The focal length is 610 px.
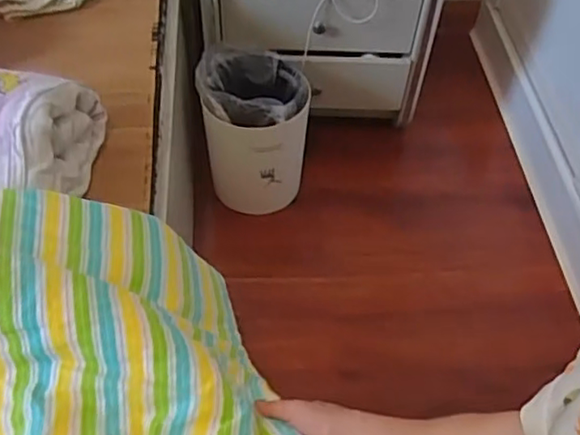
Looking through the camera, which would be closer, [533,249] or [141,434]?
[141,434]

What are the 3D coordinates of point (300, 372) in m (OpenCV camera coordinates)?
(0.018, 0.275, 1.058)

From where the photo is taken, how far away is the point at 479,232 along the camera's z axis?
1375 millimetres

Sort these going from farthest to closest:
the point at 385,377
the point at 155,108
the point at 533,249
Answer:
the point at 533,249 > the point at 385,377 > the point at 155,108

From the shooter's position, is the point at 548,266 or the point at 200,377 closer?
the point at 200,377

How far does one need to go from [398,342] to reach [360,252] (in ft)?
0.76

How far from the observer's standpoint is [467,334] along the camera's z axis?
1154mm

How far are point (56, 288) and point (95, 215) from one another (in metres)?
0.14

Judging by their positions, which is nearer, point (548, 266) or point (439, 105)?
point (548, 266)

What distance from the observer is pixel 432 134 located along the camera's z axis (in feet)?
4.87

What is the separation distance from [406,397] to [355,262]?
1.067 feet

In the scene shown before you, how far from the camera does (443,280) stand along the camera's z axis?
4.116ft

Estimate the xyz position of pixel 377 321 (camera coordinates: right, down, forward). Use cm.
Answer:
(16.8, 20.2, 116.5)

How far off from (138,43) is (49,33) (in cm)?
15.1

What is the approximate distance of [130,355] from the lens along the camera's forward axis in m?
0.60

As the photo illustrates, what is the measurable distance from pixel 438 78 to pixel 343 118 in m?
0.25

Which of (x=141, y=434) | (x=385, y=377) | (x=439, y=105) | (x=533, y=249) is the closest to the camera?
(x=141, y=434)

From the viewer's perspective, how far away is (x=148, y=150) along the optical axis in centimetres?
88.6

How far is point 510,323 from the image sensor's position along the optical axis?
1180 millimetres

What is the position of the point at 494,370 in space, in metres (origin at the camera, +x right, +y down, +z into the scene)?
(0.368, 0.277, 1.082)

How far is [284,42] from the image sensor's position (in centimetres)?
133.3

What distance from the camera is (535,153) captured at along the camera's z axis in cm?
147.9

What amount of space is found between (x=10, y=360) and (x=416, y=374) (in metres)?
0.71
